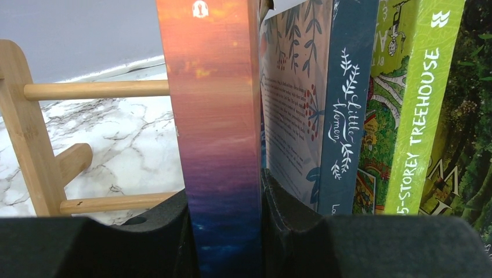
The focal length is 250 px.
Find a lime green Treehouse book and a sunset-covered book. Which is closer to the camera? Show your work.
Lime green Treehouse book: at (417, 25), depth ≈ 11.0 cm
Sunset-covered book: at (209, 29), depth ≈ 6.5 cm
Comparison: 6.5 < 11.0
Answer: sunset-covered book
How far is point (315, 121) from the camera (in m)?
0.13
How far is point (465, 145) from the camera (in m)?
0.14
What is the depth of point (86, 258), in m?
0.03
